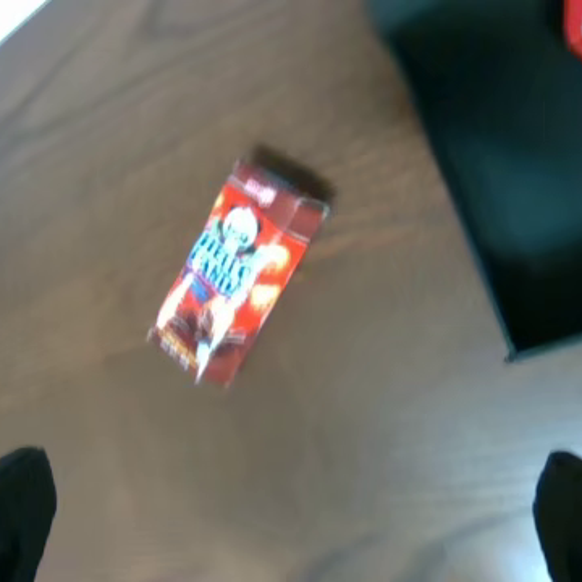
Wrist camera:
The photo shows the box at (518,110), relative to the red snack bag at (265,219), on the right.
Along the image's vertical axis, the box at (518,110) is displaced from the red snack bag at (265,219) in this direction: up.
